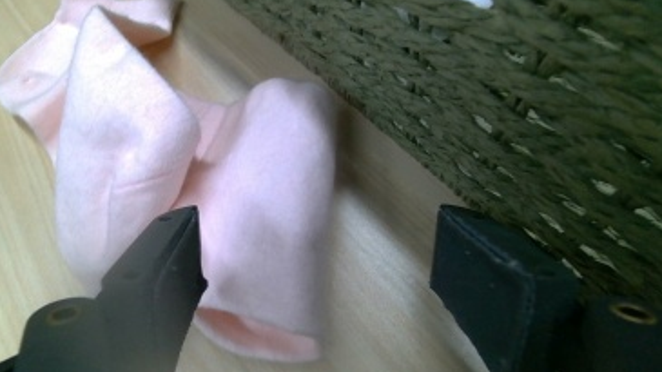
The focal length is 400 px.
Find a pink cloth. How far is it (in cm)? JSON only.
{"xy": [156, 149], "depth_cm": 12.5}
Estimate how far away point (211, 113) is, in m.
0.17
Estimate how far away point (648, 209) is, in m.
0.07
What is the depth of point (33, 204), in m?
0.17
